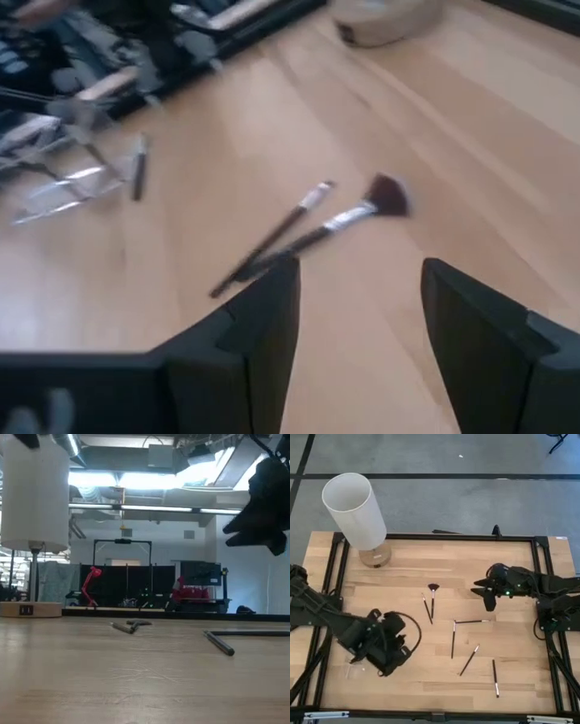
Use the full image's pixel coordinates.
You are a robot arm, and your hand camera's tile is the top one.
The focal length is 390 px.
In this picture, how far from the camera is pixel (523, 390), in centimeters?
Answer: 5.9 cm.
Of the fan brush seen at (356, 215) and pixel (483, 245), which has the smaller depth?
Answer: Pixel (483, 245).
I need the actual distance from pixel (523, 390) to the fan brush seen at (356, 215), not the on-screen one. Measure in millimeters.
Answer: 257 mm.
